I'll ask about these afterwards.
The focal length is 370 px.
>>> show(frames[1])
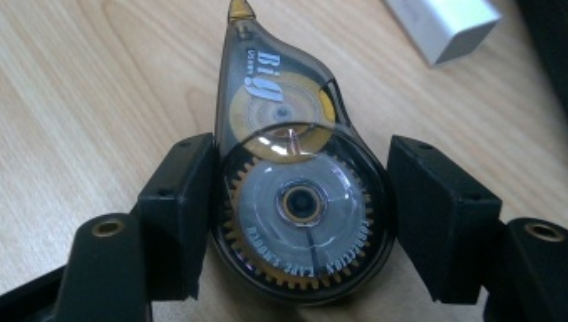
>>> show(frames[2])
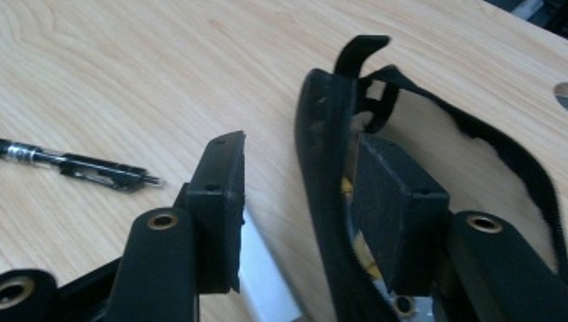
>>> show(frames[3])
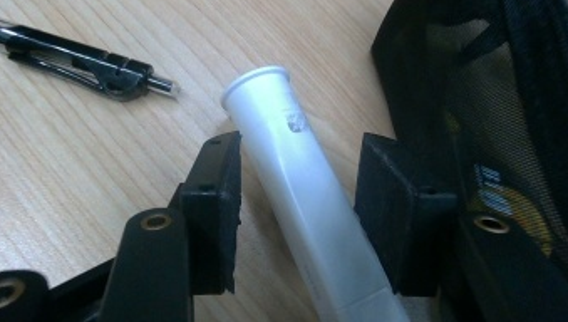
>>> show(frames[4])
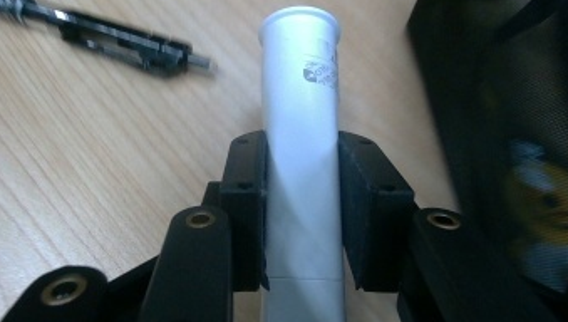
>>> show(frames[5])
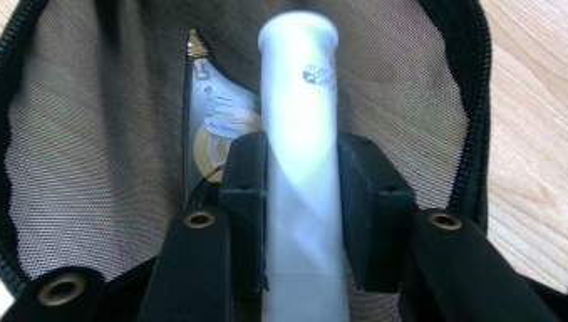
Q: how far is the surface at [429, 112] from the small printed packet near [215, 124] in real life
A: 4 inches
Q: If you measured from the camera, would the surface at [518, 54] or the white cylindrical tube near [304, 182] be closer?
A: The white cylindrical tube near [304, 182]
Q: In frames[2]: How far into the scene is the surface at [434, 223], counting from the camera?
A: 3 inches
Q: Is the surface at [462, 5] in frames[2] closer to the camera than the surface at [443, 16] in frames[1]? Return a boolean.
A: False
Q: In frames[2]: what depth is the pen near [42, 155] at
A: 8 inches
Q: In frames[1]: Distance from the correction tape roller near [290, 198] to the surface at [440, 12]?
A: 3 inches
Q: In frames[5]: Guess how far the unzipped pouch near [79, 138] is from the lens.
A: 5 inches
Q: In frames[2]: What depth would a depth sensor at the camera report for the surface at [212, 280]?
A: 3 inches
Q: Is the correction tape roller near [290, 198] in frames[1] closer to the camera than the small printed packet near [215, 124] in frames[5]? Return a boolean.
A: True
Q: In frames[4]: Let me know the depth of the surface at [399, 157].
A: 6 inches
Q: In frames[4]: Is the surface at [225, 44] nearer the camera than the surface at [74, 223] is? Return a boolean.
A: False
